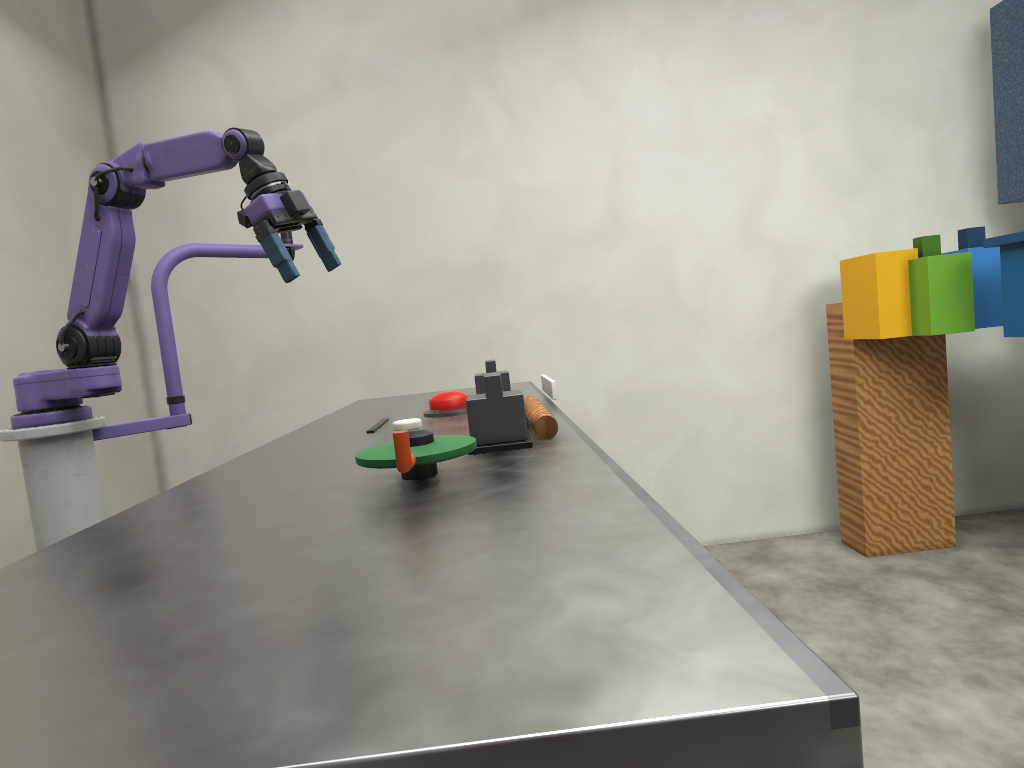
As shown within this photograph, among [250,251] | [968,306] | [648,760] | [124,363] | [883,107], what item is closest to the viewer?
[648,760]

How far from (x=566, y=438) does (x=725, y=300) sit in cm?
208.8

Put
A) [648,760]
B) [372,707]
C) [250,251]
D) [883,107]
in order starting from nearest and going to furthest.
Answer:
[648,760], [372,707], [250,251], [883,107]

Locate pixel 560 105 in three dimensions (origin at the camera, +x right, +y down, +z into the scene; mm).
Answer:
(210, -1208, 2622)

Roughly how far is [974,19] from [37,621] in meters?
3.715

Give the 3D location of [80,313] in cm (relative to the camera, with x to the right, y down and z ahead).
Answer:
(-76.0, -12.4, 106.5)

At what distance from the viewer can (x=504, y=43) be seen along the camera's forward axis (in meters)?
2.593

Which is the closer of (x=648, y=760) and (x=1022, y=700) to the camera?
(x=648, y=760)

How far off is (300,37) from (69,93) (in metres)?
0.911

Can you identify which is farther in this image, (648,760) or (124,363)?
(124,363)

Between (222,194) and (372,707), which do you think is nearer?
(372,707)

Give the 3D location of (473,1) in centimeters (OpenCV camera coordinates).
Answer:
(-16.4, -163.0, 257.6)

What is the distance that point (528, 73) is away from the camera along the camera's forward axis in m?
2.607

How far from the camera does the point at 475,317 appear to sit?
267.4 cm

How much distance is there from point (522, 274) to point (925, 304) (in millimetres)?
1533

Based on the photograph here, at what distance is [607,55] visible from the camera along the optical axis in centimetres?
261.5

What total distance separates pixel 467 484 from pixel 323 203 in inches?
89.71

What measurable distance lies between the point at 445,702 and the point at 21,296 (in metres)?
2.367

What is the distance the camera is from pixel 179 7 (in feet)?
8.299

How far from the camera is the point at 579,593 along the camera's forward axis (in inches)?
14.04

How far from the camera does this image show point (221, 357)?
2.642 m

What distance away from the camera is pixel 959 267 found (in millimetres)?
2134

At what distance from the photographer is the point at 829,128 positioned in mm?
2676
